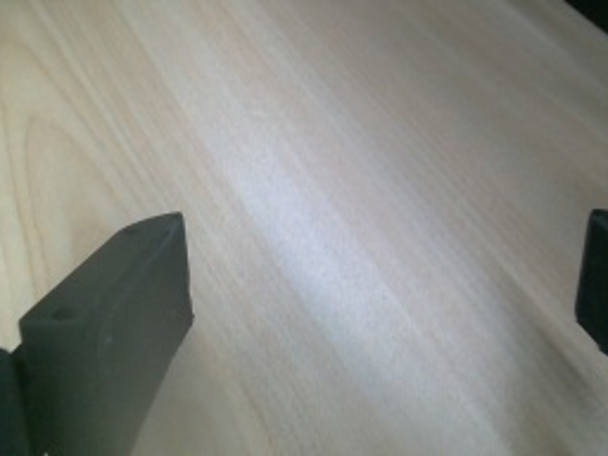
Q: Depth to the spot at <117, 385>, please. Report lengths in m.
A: 0.068
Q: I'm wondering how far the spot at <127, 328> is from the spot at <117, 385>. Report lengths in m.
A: 0.007
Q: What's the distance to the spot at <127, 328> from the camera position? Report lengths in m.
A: 0.071
